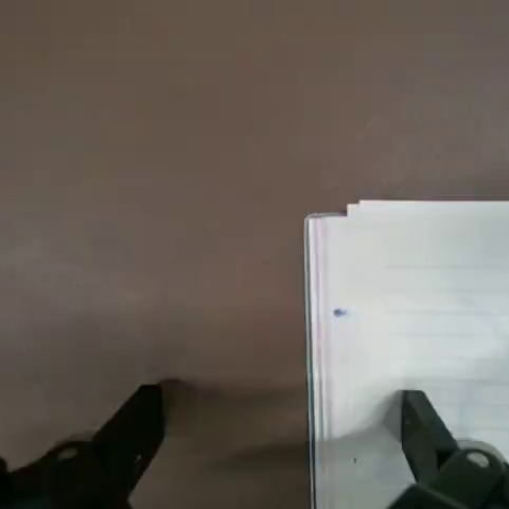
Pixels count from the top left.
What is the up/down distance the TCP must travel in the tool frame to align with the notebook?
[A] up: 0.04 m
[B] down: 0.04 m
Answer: [A]
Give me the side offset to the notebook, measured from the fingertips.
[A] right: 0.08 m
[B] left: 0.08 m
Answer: [A]
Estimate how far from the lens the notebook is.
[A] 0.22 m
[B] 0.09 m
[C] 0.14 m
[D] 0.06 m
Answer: [C]
